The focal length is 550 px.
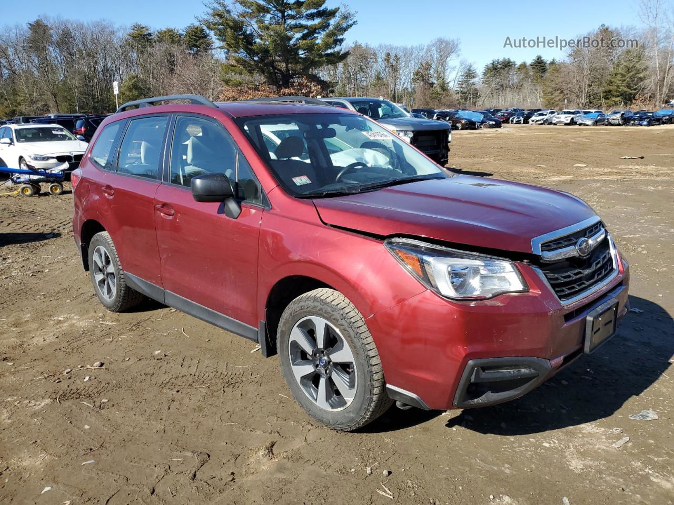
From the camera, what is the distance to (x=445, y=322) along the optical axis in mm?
2514

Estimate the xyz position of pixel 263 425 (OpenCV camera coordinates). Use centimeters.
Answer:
(-44, 103, 326)

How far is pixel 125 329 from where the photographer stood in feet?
15.8

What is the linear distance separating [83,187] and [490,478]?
4.30 metres

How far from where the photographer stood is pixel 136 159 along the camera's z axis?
177 inches

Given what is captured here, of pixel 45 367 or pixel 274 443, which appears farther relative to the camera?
pixel 45 367

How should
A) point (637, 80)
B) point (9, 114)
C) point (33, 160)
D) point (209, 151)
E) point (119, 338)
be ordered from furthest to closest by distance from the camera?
point (637, 80) > point (9, 114) > point (33, 160) > point (119, 338) > point (209, 151)

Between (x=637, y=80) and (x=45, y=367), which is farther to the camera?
(x=637, y=80)

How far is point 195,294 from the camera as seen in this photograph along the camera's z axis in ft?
12.9

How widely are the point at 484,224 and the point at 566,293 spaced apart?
0.55m

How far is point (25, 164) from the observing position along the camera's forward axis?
14453 millimetres

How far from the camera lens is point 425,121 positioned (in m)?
13.4

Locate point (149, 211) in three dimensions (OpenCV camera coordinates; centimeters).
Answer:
(-143, -31, 416)

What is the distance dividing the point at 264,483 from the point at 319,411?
1.77 ft

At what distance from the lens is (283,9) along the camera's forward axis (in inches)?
1730

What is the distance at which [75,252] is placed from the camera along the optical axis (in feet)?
25.1

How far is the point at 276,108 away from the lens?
4.05 m

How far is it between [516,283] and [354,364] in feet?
3.01

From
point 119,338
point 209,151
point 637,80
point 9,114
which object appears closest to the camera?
point 209,151

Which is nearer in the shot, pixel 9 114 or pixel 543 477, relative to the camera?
pixel 543 477

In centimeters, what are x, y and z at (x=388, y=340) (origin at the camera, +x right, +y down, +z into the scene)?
(25, 43, 268)

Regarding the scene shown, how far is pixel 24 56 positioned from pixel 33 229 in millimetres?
69949

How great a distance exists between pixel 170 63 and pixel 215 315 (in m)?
68.4
